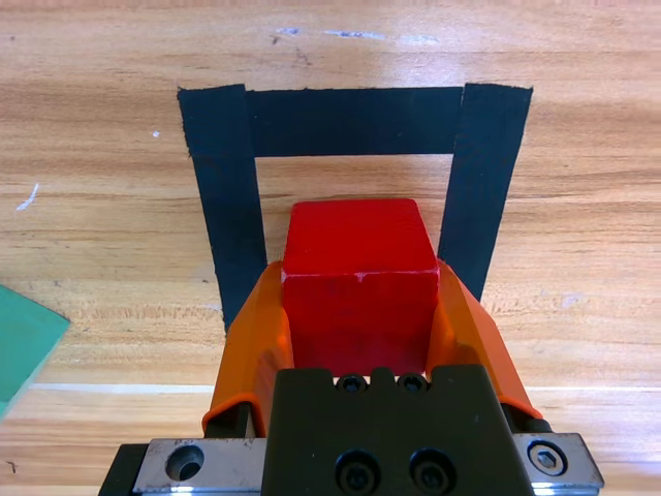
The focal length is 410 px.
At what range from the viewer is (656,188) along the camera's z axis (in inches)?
5.18

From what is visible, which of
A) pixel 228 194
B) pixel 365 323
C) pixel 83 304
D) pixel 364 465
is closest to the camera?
pixel 364 465

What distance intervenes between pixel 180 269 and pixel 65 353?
0.077 metres

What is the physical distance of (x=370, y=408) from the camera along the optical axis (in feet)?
0.236

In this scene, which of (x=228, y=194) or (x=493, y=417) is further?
(x=228, y=194)

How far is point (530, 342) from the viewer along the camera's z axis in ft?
0.558

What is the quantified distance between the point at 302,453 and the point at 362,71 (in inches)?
3.83

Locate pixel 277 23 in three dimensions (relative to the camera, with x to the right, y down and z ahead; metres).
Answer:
(-0.014, -0.061, 0.108)

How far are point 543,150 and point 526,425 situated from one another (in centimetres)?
8.3

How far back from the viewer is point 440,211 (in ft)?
0.450

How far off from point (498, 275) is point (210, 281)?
4.28 inches

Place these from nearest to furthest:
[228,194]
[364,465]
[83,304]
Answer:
[364,465] → [228,194] → [83,304]

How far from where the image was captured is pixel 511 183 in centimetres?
13.1

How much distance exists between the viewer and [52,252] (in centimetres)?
14.9

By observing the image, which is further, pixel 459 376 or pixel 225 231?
pixel 225 231

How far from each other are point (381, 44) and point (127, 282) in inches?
4.86

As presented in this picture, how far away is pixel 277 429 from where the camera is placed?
6.9 centimetres

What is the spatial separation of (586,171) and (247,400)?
4.82 inches

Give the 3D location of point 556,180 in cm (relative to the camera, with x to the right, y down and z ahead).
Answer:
(7.3, -2.3, 13.1)

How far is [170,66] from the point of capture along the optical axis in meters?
0.114

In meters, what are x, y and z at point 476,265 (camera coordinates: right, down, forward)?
(0.054, 0.005, 0.149)

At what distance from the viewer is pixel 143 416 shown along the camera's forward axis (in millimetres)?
202
